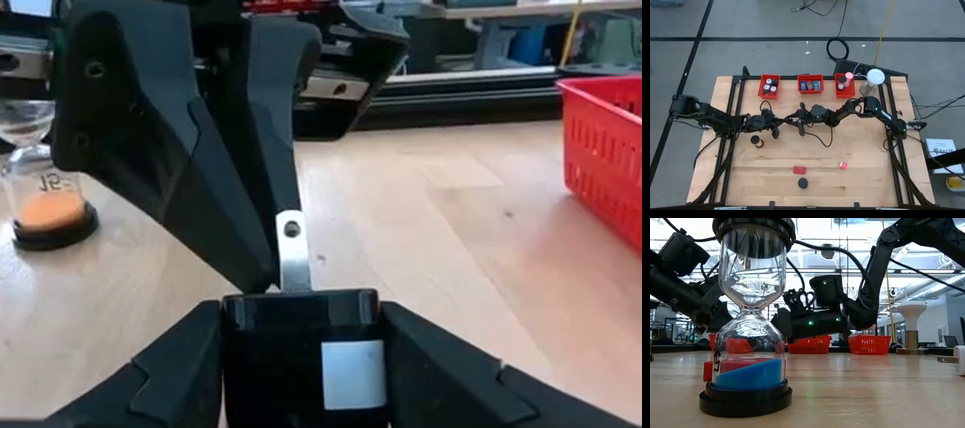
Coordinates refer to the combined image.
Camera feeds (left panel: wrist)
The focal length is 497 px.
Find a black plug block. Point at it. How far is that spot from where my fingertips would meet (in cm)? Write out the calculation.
Where the fingertips would meet: at (298, 322), depth ≈ 10.9 cm
Black plug block: at (302, 401), depth ≈ 9.0 cm
Forward = object depth - fingertip depth = 9.0 - 10.9 = -1.9 cm
Right of the fingertips ≈ -0.1 cm
Down from the fingertips ≈ 1.1 cm
Total distance = √(forward² + right² + down²) = √((-1.9)² + (-0.1)² + 1.1²) = 2.2 cm
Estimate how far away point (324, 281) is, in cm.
21.4
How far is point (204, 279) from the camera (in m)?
0.222
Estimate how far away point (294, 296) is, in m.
0.095
